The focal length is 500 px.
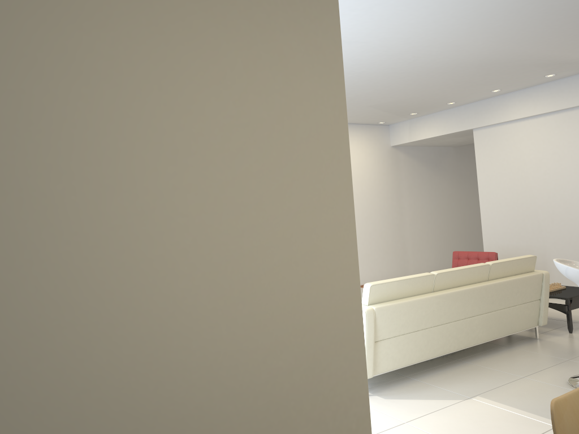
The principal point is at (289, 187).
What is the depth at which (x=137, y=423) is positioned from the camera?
5.19ft

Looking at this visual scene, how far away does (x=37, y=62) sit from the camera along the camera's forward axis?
1.52m

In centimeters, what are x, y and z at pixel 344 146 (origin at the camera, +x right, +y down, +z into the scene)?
(23, -17, 211)

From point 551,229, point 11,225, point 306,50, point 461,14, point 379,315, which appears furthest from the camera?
point 551,229

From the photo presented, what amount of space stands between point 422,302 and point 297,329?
2.74 m

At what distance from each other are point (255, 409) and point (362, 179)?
8107mm

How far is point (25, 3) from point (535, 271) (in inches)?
213

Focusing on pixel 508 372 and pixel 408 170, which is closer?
pixel 508 372

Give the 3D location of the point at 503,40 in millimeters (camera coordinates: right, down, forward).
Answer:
(2240, -1534, 5240)

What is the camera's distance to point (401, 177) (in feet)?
33.6

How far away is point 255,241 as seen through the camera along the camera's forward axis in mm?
1854

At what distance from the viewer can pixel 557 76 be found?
23.0ft

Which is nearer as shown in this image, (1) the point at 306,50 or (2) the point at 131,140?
(2) the point at 131,140

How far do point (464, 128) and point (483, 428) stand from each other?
608 centimetres

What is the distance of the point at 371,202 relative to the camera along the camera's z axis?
9765mm

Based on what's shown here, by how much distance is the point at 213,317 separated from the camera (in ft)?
5.72

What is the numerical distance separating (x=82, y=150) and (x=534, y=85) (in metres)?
7.43

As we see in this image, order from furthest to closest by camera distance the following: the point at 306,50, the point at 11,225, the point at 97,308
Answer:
the point at 306,50 → the point at 97,308 → the point at 11,225

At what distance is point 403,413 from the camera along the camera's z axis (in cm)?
374

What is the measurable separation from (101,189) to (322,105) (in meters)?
0.94

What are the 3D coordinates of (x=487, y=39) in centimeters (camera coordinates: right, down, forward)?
(203, -152, 515)

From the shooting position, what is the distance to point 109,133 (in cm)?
161

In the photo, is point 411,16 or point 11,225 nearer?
point 11,225
